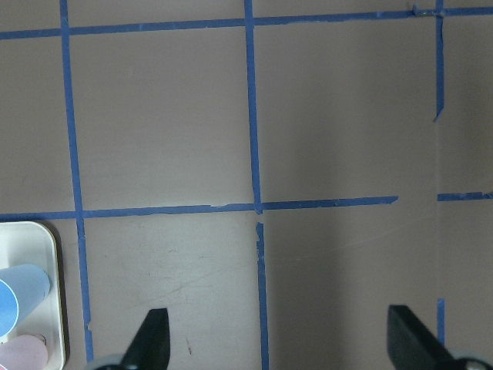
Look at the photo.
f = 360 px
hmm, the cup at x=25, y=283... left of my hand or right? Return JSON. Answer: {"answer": "left"}
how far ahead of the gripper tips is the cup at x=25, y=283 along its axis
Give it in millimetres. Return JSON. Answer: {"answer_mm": 257}
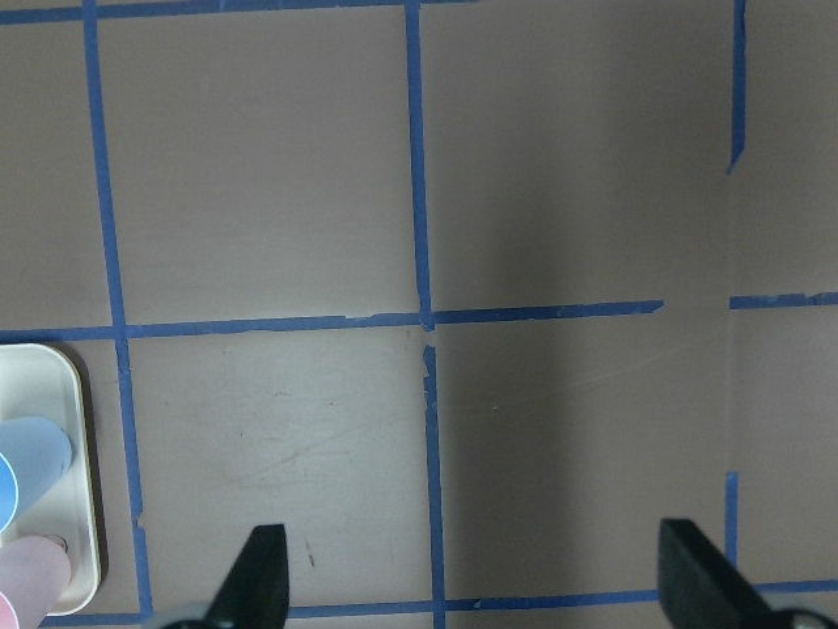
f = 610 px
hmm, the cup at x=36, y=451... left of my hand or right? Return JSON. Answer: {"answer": "left"}
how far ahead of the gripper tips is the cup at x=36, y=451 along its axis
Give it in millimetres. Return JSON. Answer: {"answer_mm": 263}
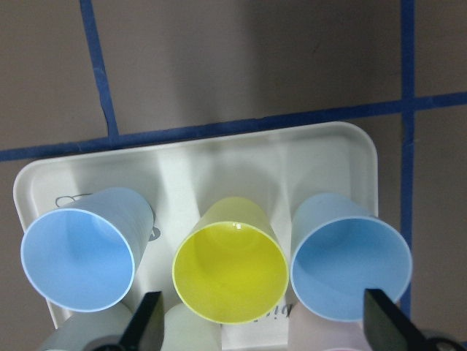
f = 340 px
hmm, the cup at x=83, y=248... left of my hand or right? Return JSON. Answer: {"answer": "left"}
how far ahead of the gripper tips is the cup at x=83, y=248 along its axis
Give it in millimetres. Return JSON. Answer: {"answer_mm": 102}
